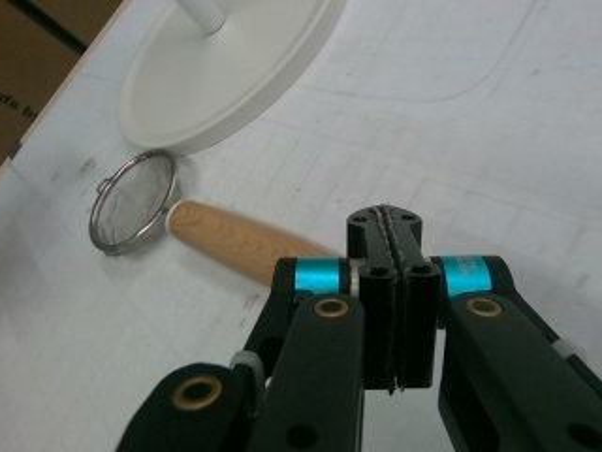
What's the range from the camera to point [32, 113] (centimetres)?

About 170.5cm.

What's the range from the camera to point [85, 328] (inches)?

Somewhere near 9.8in.

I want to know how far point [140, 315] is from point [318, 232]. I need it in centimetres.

About 11.3cm apart.

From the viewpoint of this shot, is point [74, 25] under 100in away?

yes

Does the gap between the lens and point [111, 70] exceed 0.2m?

yes

